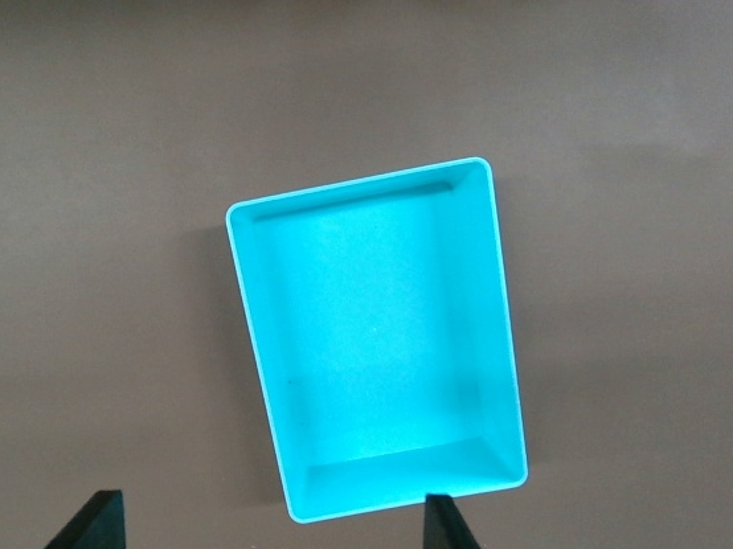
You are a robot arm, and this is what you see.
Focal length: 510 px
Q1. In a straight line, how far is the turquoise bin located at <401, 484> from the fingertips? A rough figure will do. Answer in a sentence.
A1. The turquoise bin is 40 cm away.

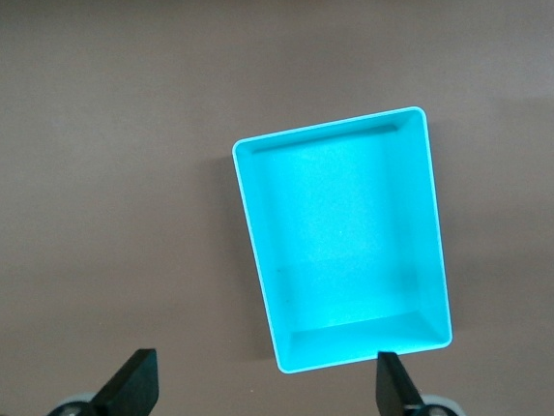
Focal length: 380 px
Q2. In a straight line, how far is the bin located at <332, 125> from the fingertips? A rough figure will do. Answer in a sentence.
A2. The bin located at <332, 125> is 35 cm away.

